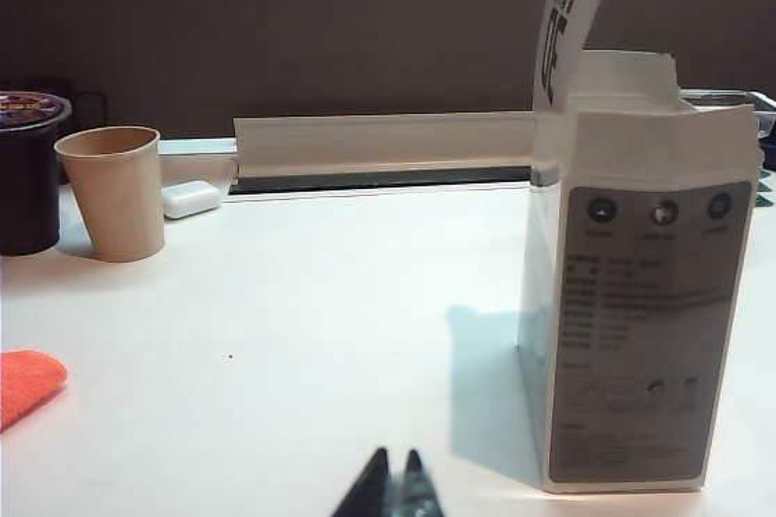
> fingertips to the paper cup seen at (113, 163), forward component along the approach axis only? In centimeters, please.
approx. 36.0 cm
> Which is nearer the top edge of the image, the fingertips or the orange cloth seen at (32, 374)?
the orange cloth seen at (32, 374)
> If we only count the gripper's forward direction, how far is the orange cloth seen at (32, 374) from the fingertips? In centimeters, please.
approx. 19.7 cm
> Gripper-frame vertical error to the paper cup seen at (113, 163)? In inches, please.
down 4.3 in
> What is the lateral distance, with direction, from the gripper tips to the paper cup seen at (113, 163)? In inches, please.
left 9.7 in
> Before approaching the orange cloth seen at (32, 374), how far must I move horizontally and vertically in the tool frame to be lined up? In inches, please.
left 8.9 in, down 6.5 in
